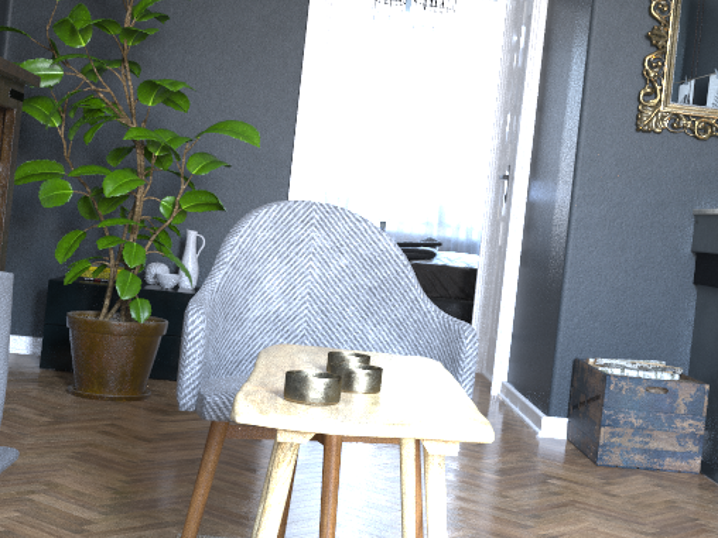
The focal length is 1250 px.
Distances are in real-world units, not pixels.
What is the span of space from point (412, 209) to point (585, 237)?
5702mm

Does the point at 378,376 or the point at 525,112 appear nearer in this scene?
the point at 378,376

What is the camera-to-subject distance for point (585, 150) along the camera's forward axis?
494 centimetres

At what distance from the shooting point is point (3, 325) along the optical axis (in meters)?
2.64

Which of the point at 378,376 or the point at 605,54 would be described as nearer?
the point at 378,376

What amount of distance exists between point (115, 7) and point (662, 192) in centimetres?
272

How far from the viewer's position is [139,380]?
16.1ft

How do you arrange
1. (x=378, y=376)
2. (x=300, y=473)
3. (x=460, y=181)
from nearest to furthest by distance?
(x=378, y=376) → (x=300, y=473) → (x=460, y=181)

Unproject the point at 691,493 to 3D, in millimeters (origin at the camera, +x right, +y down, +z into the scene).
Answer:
(1094, 742, 4052)

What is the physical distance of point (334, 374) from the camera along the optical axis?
1607 millimetres

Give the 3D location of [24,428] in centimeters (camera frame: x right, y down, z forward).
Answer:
(-106, 51, 417)

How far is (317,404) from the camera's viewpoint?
1552 millimetres

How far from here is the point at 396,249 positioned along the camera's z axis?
9.68 feet

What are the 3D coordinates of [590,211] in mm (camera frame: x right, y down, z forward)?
(924, -232, 4952)

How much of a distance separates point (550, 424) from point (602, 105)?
1295mm

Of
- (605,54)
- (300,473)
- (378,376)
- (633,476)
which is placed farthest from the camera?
(605,54)

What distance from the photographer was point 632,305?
498 centimetres

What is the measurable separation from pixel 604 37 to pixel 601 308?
109cm

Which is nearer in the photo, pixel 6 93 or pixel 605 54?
pixel 6 93

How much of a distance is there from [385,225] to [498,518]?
7.47m

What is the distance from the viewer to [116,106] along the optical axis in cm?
505

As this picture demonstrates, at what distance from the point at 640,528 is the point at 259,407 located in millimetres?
2231

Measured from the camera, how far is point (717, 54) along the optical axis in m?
4.92
